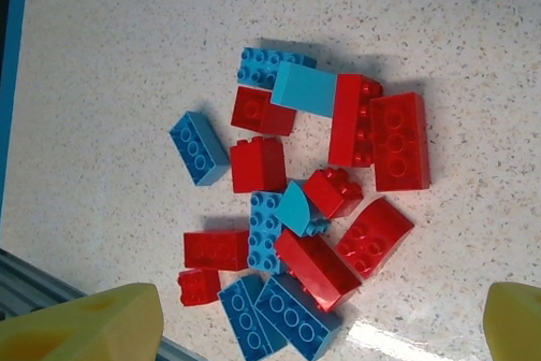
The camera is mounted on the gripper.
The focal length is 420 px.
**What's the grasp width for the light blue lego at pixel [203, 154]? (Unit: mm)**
39

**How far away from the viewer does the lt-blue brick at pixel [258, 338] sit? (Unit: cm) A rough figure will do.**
33

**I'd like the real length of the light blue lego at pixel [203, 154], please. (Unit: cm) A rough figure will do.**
7

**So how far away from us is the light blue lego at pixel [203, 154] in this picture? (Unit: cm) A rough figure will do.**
38

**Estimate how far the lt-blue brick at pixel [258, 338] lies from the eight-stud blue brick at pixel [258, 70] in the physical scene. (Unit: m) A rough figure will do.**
0.22

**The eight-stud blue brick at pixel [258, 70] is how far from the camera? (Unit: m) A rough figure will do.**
0.35

